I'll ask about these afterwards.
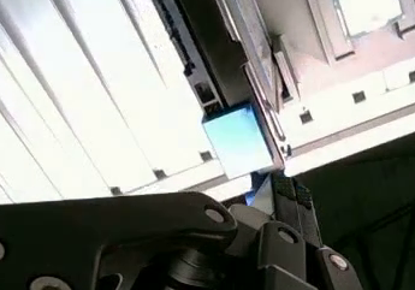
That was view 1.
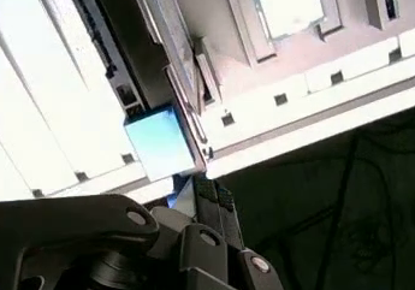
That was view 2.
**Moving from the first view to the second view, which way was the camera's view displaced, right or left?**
Right

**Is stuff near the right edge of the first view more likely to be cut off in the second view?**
No

